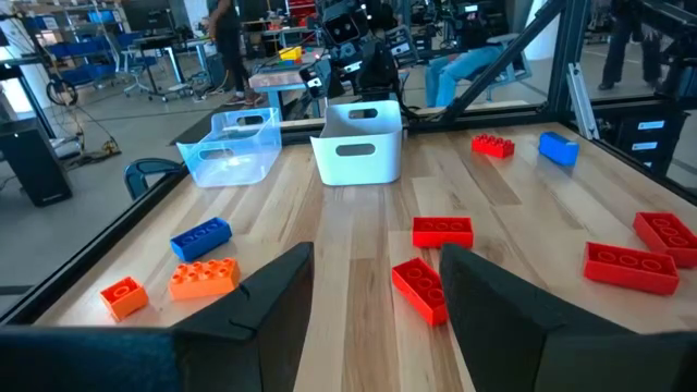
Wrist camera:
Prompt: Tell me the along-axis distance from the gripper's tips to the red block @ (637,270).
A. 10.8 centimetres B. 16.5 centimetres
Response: B

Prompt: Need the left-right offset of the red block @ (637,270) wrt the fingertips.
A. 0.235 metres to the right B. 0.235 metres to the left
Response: A

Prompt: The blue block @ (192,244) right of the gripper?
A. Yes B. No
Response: B

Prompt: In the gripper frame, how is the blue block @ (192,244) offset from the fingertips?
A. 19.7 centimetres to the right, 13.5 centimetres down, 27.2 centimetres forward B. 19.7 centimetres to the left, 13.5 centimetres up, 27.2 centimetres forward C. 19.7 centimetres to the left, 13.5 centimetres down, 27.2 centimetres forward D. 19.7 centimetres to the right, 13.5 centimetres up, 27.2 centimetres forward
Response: C

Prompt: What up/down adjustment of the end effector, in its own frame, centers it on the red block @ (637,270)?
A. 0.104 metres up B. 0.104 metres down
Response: B

